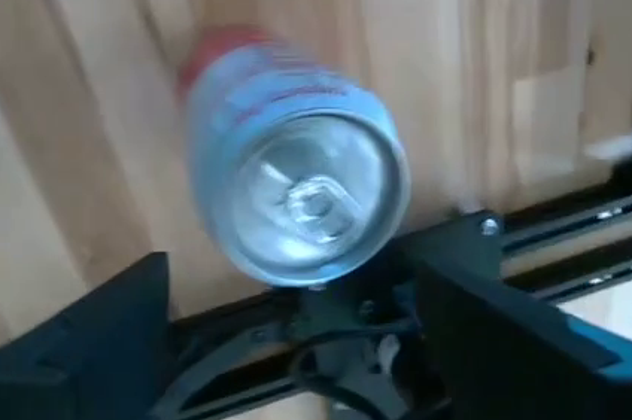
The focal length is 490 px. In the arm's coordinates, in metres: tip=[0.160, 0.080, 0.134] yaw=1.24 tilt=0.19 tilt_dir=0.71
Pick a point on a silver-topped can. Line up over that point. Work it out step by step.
Silver-topped can: pixel (297, 197)
Spot straight below the gripper: (278, 210)
Offset right in the image ≈ 0.005 m
Offset up in the image ≈ 0.004 m
Image right, in the arm's axes = (cos(yaw), sin(yaw)) = (cos(1.24), sin(1.24)) = (0.325, 0.946)
Image up, in the arm's axes = (-sin(yaw), cos(yaw)) = (-0.946, 0.325)
Move = offset right * image right + offset up * image up = 0.005 * (0.325, 0.946) + 0.004 * (-0.946, 0.325) = (-0.002, 0.006) m
Target = tip + move = (0.160, 0.080) + (-0.002, 0.006) = (0.158, 0.086) m
Distance to move = sqrt((-0.002)^2 + 0.006^2) = 0.006 m
Lined up before the move (within 0.02 m)? 0.006 < 0.02, so yes
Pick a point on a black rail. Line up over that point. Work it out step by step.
Black rail: pixel (607, 212)
Spot straight below the gripper: (278, 210)
Offset right in the image ≈ 0.238 m
Offset up in the image ≈ -0.081 m
Image right, in the arm's axes = (cos(yaw), sin(yaw)) = (cos(1.24), sin(1.24)) = (0.325, 0.946)
Image up, in the arm's axes = (-sin(yaw), cos(yaw)) = (-0.946, 0.325)
Move = offset right * image right + offset up * image up = 0.238 * (0.325, 0.946) + (-0.081) * (-0.946, 0.325) = (0.154, 0.199) m
Target = tip + move = (0.160, 0.080) + (0.154, 0.199) = (0.314, 0.279) m
Distance to move = sqrt(0.154^2 + 0.199^2) = 0.252 m
Lined up before the move (within 0.02 m)? 0.252 >= 0.02, so no
